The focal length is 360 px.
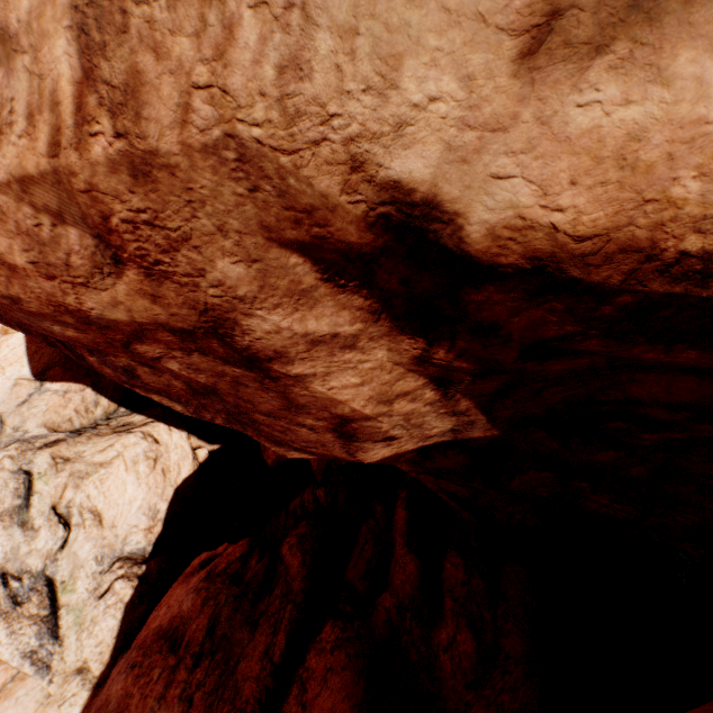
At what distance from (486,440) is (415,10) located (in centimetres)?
436

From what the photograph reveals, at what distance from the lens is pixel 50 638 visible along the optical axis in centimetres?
848

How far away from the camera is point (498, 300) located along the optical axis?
2.11 metres

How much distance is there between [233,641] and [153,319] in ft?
25.0

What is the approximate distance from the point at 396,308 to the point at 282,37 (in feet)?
5.27

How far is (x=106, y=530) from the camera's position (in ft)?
34.1

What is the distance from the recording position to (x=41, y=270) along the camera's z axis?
2439mm

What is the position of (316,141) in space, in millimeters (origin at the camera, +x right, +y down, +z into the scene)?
(-181, -974, 1627)

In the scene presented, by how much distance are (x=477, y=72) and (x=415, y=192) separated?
50 centimetres

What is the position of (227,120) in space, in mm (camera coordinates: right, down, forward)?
(-578, -1057, 1614)

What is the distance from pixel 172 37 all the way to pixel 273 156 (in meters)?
0.63

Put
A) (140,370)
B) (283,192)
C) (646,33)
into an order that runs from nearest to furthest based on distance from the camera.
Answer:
(646,33) < (283,192) < (140,370)

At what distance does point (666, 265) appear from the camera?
1.63 metres

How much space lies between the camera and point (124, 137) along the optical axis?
1696mm

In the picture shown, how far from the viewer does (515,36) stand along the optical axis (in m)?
1.36

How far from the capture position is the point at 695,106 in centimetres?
135

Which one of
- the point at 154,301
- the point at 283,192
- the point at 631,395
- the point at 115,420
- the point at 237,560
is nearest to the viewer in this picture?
the point at 283,192

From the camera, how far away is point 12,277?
257 cm

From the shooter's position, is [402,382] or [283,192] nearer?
[283,192]

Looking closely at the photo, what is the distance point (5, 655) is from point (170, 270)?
1109 cm

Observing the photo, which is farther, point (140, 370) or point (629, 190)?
point (140, 370)

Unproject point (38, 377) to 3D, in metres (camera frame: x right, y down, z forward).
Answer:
(-9.41, 0.62, 10.65)

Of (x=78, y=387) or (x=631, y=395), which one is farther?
(x=78, y=387)
